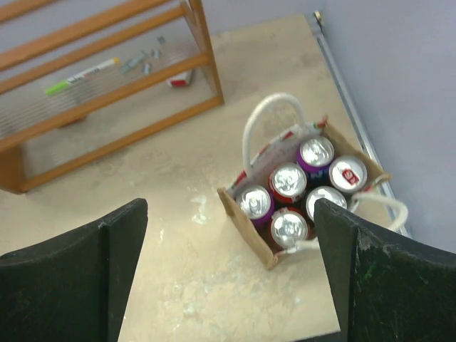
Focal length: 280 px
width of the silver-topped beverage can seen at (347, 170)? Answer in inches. 2.0
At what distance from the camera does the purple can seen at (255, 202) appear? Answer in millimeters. 441
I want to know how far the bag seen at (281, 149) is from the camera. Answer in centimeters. 46.2
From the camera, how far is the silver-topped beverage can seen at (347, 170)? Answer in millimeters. 403
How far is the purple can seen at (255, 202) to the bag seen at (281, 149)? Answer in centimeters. 9.8
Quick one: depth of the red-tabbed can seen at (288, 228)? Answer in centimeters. 41.7
